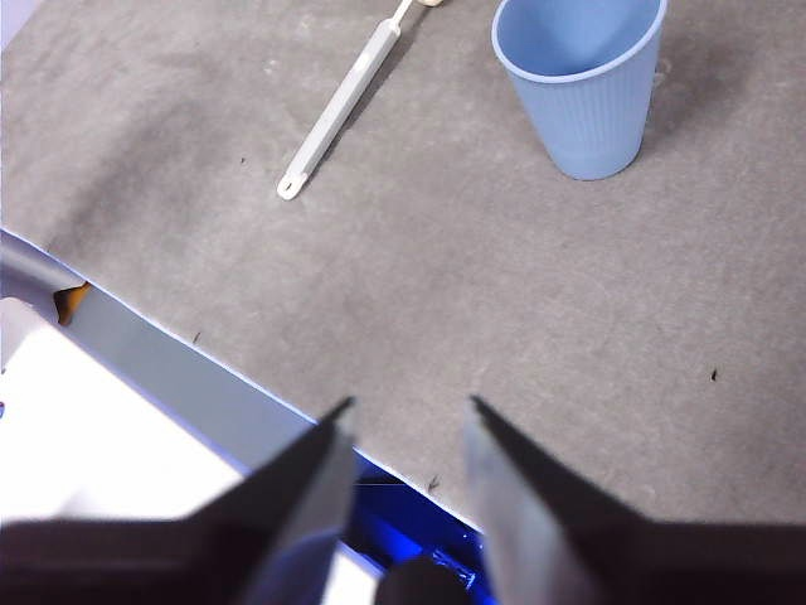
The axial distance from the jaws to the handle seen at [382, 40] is 39.2 cm.
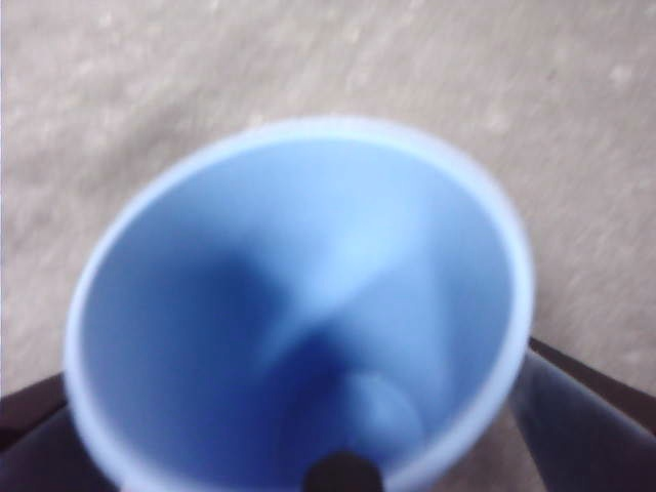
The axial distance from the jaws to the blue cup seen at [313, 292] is 1.2 cm.
